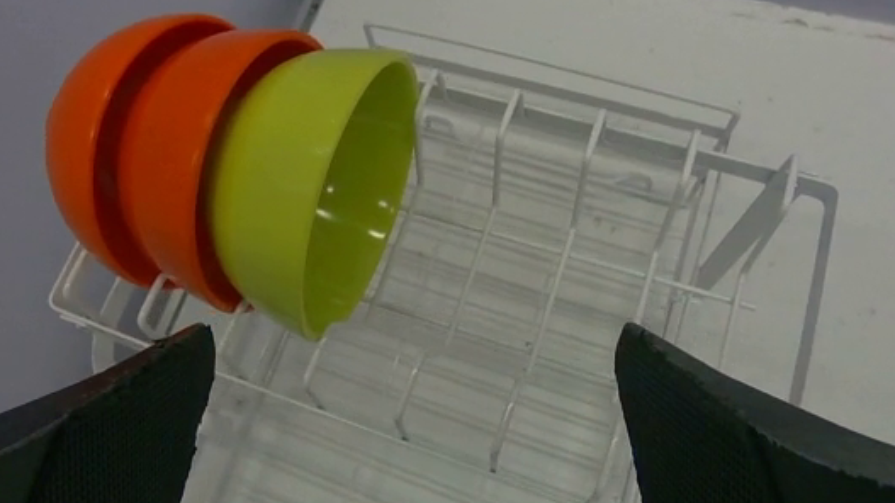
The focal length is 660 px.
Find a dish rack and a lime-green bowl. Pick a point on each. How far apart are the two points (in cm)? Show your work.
Dish rack: at (411, 493), depth ≈ 48.1 cm
Lime-green bowl: at (315, 153), depth ≈ 20.0 cm
Offset in the image plane ≈ 20.2 cm
Depth offset = 48.1 − 20.0 = 28.1 cm
Total distance = √(offset in the image plane² + depth offset²) = √(20.2² + 28.1²) = 34.6 cm
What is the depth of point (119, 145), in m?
0.22
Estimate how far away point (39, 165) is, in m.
0.44
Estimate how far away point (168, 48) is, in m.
0.24
